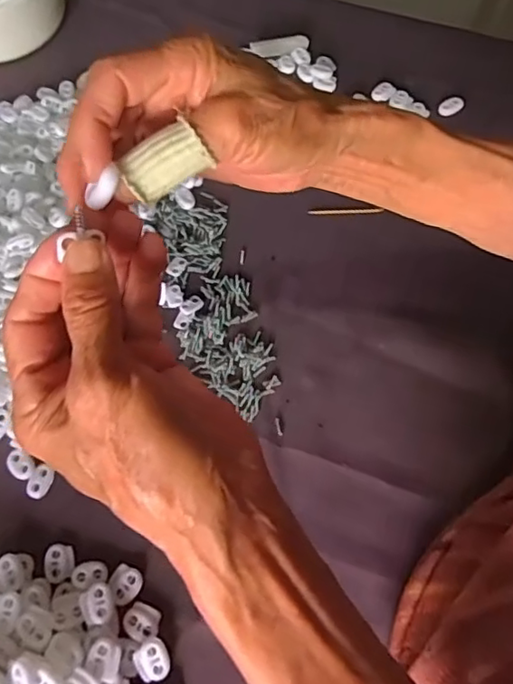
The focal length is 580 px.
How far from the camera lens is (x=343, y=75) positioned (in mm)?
543

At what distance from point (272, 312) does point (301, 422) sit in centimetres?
8.6

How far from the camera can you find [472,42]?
0.56 metres

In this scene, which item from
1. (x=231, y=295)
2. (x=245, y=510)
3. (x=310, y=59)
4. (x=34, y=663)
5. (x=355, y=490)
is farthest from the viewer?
(x=310, y=59)

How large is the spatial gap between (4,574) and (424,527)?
0.875 ft

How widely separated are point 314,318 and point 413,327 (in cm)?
7.3

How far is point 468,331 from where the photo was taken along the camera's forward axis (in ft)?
1.48

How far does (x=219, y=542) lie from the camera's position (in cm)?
20.1

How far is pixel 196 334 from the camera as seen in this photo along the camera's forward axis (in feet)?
1.47

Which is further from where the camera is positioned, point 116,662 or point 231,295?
point 231,295

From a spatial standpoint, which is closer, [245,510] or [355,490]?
[245,510]

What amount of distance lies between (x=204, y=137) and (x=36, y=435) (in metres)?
0.13

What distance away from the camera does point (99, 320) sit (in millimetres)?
197

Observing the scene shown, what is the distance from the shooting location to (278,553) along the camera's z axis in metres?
0.22

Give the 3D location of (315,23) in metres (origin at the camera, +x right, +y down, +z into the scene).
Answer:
(0.061, -0.328, 0.566)

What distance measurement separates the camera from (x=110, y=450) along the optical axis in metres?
0.19

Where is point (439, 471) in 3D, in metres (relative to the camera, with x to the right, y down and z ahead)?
(0.119, 0.083, 0.414)

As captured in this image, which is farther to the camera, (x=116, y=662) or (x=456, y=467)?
(x=456, y=467)

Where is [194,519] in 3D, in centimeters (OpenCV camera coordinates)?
(-2.1, 5.6, 19.7)

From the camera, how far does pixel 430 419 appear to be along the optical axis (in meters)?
0.43

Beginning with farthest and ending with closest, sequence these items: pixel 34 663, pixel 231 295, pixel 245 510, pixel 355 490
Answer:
pixel 231 295 → pixel 355 490 → pixel 34 663 → pixel 245 510

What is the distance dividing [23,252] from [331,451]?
280 millimetres

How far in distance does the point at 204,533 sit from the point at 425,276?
12.89 inches
